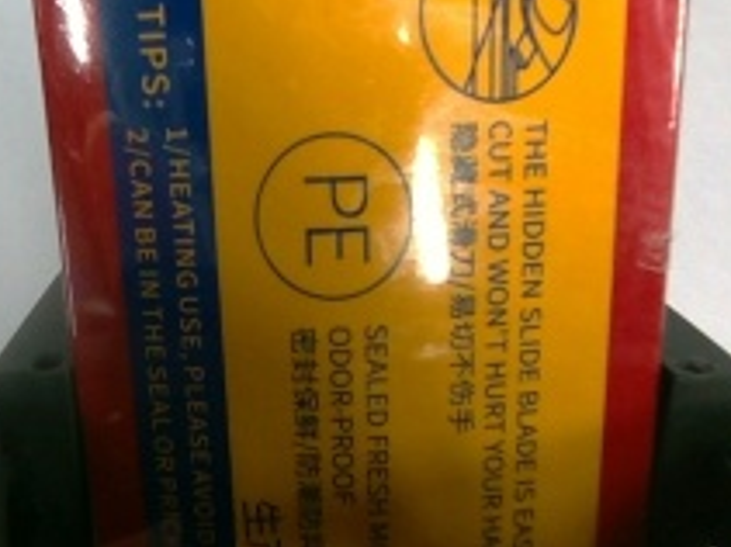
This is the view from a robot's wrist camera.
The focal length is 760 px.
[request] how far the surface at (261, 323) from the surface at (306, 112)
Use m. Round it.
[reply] 0.02
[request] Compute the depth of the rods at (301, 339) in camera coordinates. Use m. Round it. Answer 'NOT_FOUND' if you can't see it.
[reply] NOT_FOUND
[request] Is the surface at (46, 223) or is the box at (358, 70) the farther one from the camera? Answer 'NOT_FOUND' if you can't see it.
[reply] surface at (46, 223)
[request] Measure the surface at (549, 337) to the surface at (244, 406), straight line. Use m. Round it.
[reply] 0.03
